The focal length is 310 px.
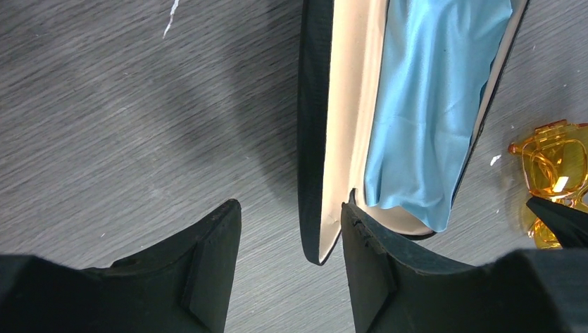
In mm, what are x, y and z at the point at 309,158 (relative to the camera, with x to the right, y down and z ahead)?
(6, -3, 126)

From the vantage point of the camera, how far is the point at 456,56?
0.462ft

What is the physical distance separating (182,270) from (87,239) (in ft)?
0.437

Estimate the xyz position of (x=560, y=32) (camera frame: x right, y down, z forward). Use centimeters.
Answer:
(17.0, -8.6, 19.2)

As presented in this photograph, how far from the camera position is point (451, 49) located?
141mm

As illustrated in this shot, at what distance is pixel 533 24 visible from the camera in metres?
0.184

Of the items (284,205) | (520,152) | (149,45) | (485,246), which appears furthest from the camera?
(485,246)

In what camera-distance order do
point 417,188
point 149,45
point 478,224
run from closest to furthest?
point 149,45, point 417,188, point 478,224

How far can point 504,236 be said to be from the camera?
294 millimetres

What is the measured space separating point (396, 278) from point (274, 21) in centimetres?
12.3

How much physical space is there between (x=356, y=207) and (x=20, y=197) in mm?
162

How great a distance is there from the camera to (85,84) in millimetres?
133

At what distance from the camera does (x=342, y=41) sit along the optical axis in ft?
0.470

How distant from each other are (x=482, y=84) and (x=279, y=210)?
5.15 inches

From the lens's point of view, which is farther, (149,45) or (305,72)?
(149,45)

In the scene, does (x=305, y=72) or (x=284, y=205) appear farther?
(x=284, y=205)

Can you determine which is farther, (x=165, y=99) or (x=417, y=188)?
(x=417, y=188)

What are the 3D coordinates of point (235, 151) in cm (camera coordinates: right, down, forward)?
(-3.2, -0.9, 16.9)

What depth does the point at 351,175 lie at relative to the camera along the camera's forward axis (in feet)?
0.603

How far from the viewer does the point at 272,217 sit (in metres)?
0.199

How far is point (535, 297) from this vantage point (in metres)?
0.034

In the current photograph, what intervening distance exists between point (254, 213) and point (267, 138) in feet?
0.171
